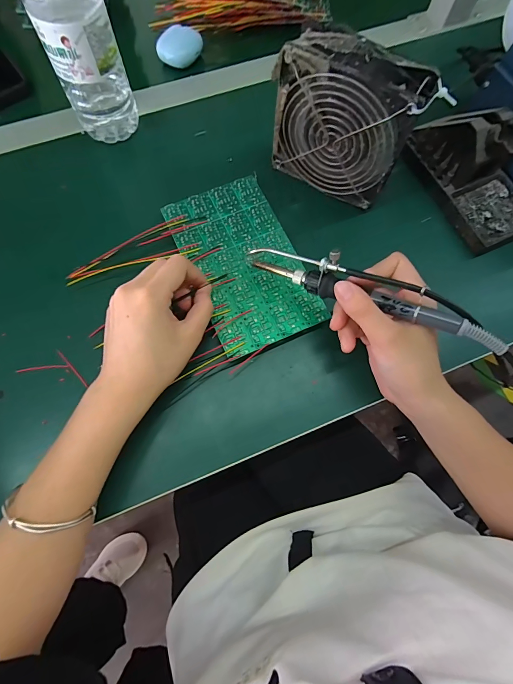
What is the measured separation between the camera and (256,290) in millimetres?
319

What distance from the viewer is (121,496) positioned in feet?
0.893

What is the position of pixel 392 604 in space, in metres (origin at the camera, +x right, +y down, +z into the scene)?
(0.094, 0.183, 0.236)

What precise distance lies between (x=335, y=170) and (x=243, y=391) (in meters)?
0.235

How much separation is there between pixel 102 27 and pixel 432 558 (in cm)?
52.5

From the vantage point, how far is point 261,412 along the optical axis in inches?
11.71

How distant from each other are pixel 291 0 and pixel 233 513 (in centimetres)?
63.0

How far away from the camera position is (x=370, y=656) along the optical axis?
0.664ft

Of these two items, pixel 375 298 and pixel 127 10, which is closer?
pixel 375 298

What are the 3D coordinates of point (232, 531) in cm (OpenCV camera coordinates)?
(-2.9, 22.6, 40.5)

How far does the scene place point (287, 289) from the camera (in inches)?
12.59

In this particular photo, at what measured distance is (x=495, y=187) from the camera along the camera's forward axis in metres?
0.367

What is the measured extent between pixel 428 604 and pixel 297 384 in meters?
0.176

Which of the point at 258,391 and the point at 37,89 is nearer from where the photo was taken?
the point at 258,391

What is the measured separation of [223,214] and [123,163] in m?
0.172

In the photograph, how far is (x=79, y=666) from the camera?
0.239 m

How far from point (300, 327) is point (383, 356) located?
8.2 cm

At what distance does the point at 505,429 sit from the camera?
3.390 ft

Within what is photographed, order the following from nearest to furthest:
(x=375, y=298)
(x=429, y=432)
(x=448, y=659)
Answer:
(x=448, y=659), (x=375, y=298), (x=429, y=432)

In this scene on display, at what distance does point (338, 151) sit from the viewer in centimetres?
31.7

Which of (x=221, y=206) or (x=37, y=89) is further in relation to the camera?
(x=37, y=89)

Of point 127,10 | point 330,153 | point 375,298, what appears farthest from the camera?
point 127,10

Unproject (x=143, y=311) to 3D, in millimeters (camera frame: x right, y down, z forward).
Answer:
(-82, -22, 245)
